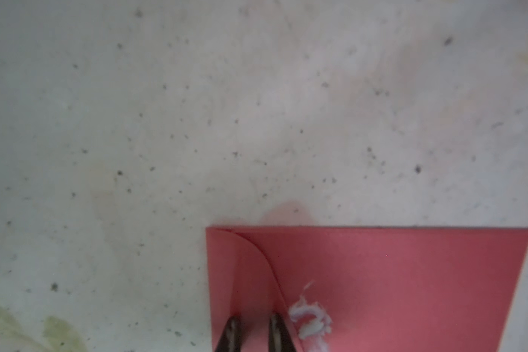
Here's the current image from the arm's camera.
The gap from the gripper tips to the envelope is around 5.2 cm.
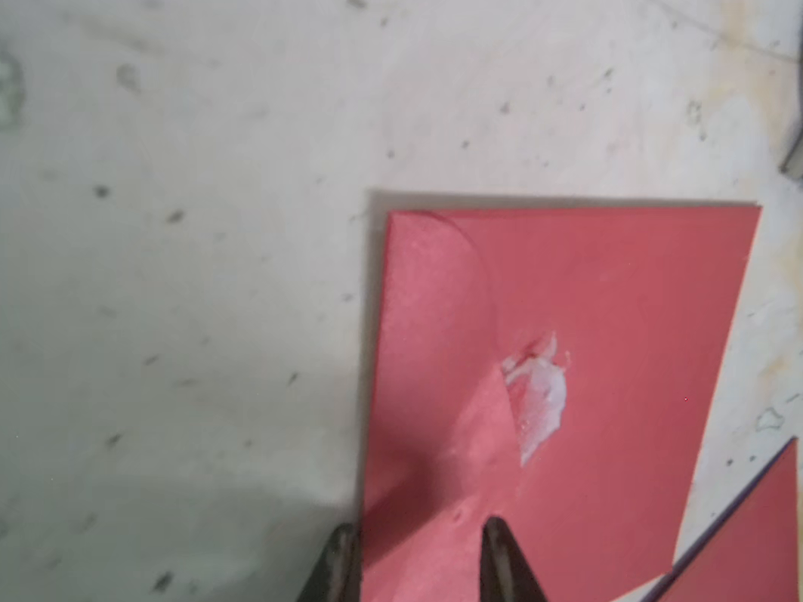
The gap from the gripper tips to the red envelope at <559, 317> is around 5.1 cm.
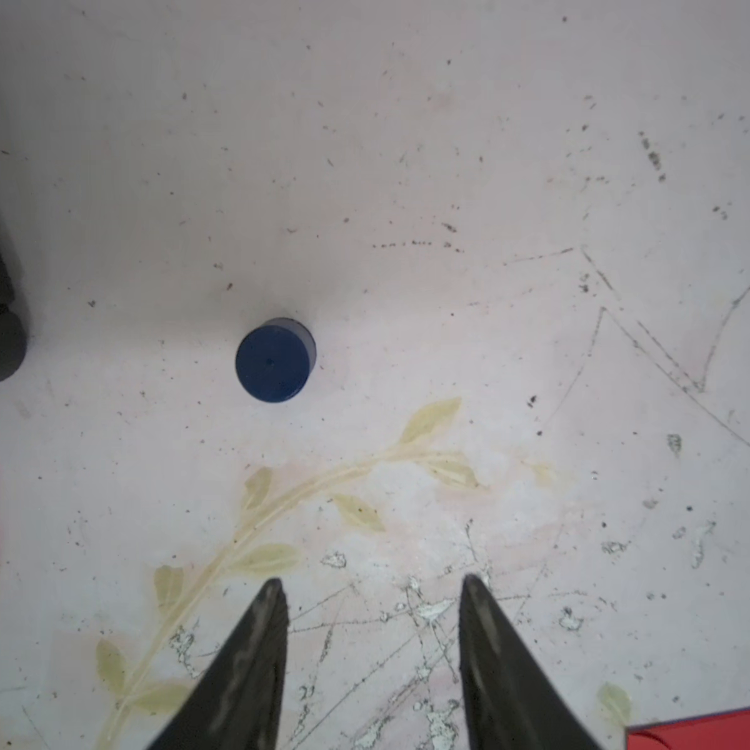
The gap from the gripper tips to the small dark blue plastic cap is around 7.5 cm.
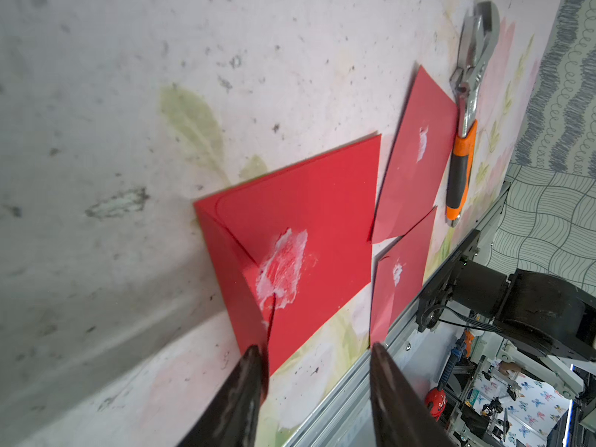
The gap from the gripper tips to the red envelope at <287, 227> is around 5.4 cm.
